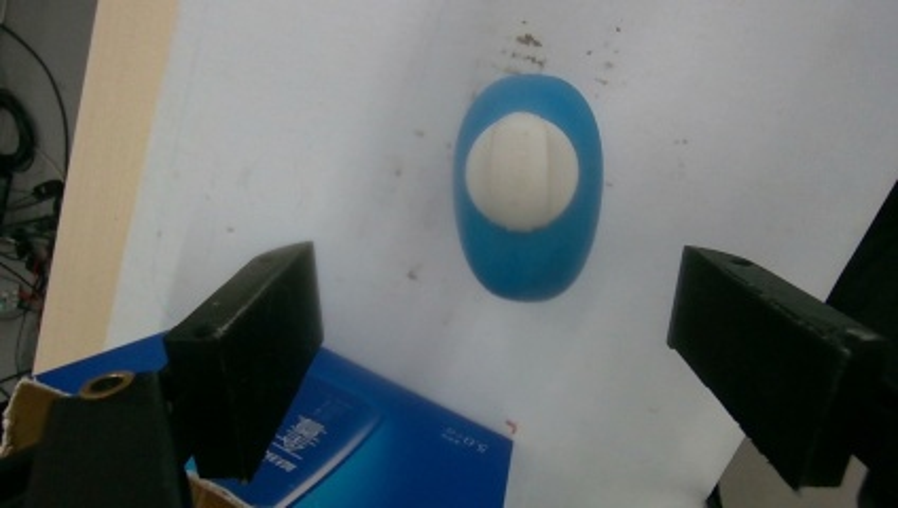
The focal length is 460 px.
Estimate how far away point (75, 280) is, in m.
0.42
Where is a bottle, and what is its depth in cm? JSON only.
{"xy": [528, 187], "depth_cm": 12.8}
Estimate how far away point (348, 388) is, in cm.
32.4
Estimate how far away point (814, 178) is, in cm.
28.0
